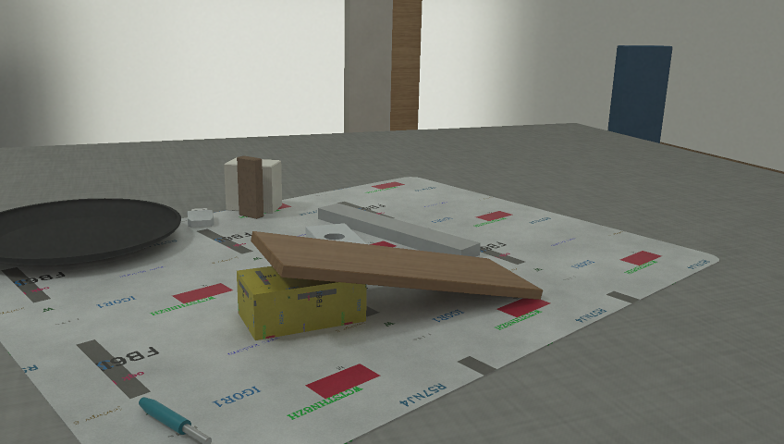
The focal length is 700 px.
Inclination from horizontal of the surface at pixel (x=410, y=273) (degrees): 13
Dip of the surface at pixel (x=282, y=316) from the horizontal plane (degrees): 90
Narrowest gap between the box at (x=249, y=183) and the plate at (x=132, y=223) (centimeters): 6.3
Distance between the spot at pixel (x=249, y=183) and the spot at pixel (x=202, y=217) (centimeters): 5.5
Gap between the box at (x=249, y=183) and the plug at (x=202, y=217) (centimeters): 2.5
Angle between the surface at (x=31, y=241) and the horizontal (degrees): 0
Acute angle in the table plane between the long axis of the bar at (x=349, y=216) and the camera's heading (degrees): 48
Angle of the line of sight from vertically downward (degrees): 73
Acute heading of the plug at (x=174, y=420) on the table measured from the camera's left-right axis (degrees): 39
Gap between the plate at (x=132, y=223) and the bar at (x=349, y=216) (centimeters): 12.7
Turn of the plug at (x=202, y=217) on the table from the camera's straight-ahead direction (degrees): 17
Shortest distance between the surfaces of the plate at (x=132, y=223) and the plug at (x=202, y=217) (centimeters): 1.1
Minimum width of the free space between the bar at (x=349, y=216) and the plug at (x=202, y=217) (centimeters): 9.7
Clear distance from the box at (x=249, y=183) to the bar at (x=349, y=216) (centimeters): 5.2
